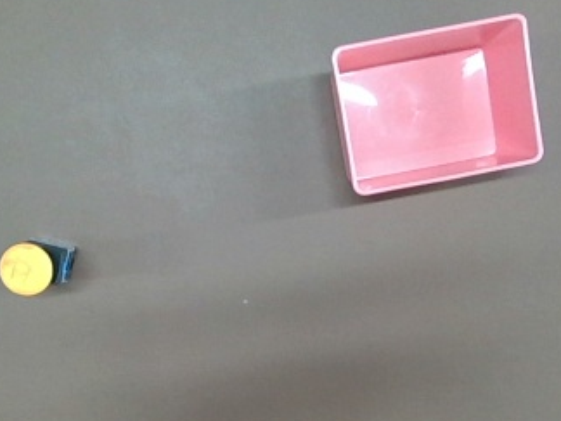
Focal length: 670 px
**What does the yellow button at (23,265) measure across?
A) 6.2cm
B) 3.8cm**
B)

